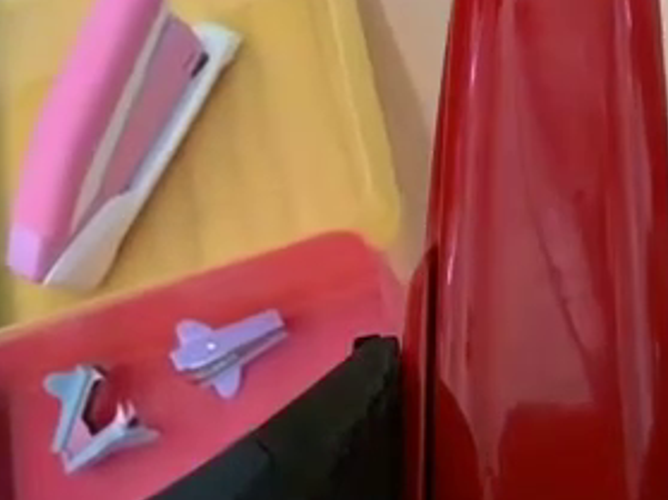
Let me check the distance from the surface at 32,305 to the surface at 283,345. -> 0.151 m
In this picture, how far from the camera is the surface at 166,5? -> 0.406 m
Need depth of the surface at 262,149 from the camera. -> 0.440 m
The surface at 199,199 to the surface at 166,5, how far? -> 0.103 m
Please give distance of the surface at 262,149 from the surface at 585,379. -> 0.369 m
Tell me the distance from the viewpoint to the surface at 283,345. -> 0.407 m
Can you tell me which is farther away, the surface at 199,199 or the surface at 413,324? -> the surface at 199,199
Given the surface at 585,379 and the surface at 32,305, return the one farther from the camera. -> the surface at 32,305
